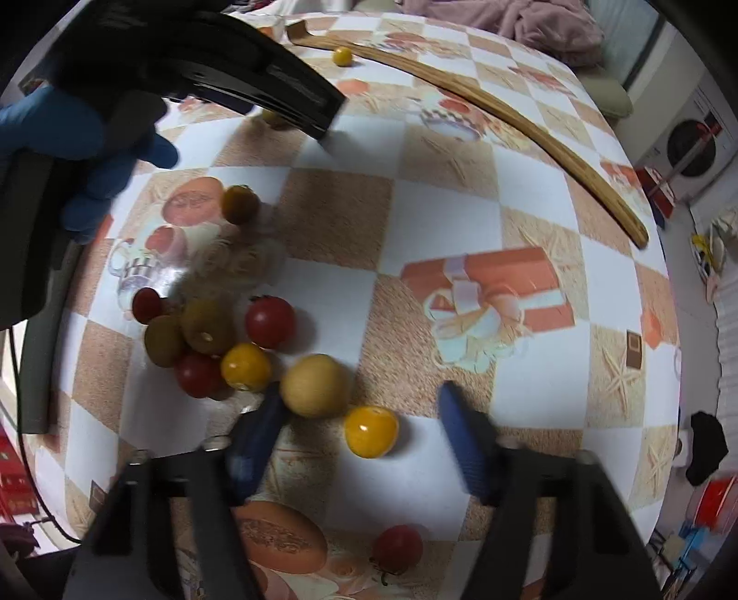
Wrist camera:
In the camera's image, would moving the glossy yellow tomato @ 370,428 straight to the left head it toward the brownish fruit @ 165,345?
yes
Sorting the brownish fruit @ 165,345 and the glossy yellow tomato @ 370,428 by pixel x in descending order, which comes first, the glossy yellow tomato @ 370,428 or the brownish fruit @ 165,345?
the glossy yellow tomato
